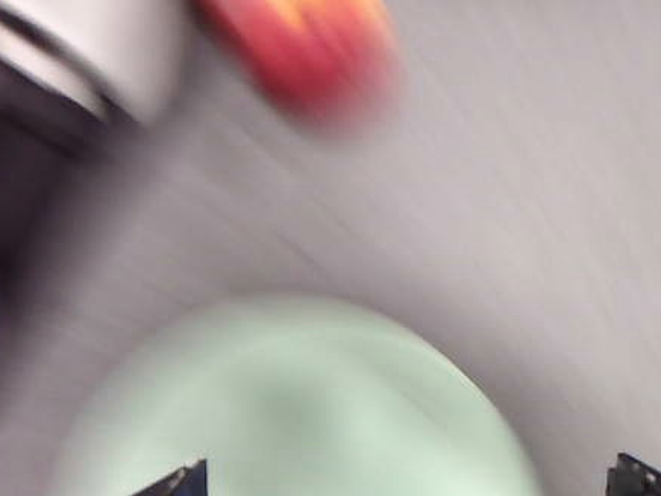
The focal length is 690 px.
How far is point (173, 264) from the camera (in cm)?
34.9
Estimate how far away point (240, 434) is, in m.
0.31
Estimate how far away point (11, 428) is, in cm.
34.8
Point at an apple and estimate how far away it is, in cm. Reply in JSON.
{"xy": [300, 37], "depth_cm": 30.7}
